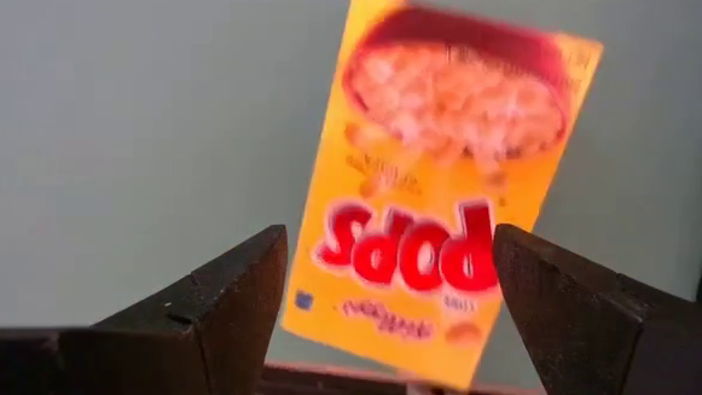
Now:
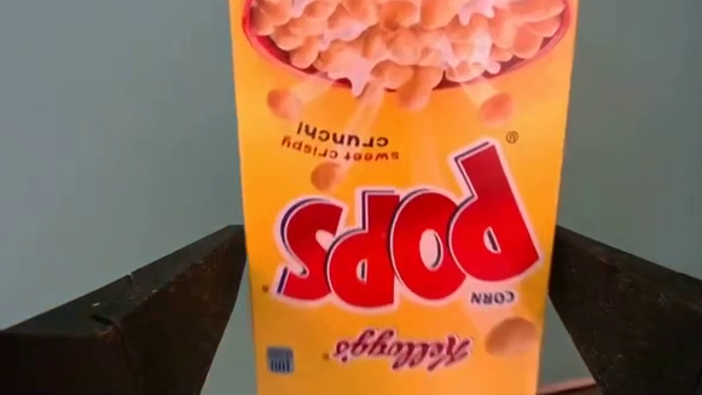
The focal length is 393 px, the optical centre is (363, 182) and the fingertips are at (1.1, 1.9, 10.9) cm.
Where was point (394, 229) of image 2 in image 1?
[404, 239]
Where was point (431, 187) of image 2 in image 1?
[437, 219]
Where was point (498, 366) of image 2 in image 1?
[449, 351]
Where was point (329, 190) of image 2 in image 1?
[368, 199]
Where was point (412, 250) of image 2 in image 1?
[412, 257]
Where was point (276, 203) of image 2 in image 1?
[331, 197]
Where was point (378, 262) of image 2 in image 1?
[387, 257]
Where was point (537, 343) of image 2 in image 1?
[481, 346]
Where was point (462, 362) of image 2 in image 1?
[425, 339]
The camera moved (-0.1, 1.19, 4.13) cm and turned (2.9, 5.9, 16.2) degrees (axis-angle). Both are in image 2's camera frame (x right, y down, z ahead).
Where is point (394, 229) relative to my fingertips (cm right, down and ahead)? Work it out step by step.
Same point in image 1: (404, 239)
Lens distortion: small
Without the rotation = (404, 239) rotated by (-2.9, -5.9, -16.2) degrees = (381, 251)
Shift in y = 251 - 229 = 22 px
Pixels from centre = 251 - 182 = 69 px
Depth = (focal length · move down - pixels from centre · move ahead) / shift = (393 · 1.19 - 69 · 4.13) / 22 = (467.67 - 284.97) / 22 = 182.7 / 22 = 8.3 cm
Right of the camera = (x - centre x) · depth / focal length = (394 - 363) · 8.3 / 393 = 0.7 cm
Down from the camera = (y - centre y) · depth / focal length = (229 - 182) · 8.3 / 393 = 1.0 cm
From the fingertips = (right, down, depth) - fingertips = (0.7, 1.0, 8.3) - (1.1, 1.9, 10.9) = (-0.4, -0.9, -2.6) cm
Would closing now pinch that exact spot? maybe
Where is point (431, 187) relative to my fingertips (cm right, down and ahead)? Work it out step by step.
Same point in image 1: (437, 219)
Lens distortion: small
Without the rotation = (437, 219) rotated by (-2.9, -5.9, -16.2) degrees = (407, 222)
Shift in y = 222 - 187 = 35 px
Pixels from centre = 222 - 182 = 40 px
Depth = (focal length · move down - pixels from centre · move ahead) / shift = (393 · 1.19 - 40 · 4.13) / 35 = (467.67 - 165.2) / 35 = 302.47 / 35 = 8.6 cm
Right of the camera = (x - centre x) · depth / focal length = (431 - 363) · 8.6 / 393 = 1.5 cm
Down from the camera = (y - centre y) · depth / focal length = (187 - 182) · 8.6 / 393 = 0.1 cm
From the fingertips = (right, down, depth) - fingertips = (1.5, 0.1, 8.6) - (1.1, 1.9, 10.9) = (0.4, -1.8, -2.3) cm
Would closing now pinch that exact spot? no
